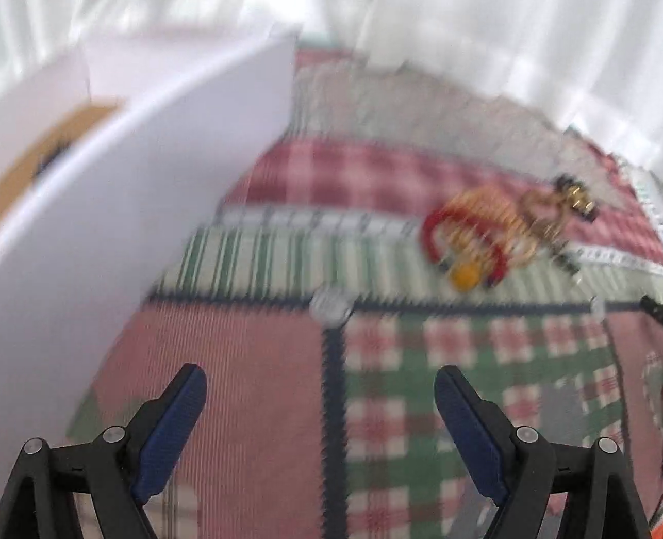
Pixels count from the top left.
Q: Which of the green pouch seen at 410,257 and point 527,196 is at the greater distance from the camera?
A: Green pouch not visible.
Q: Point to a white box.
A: 79,230
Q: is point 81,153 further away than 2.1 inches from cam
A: Yep.
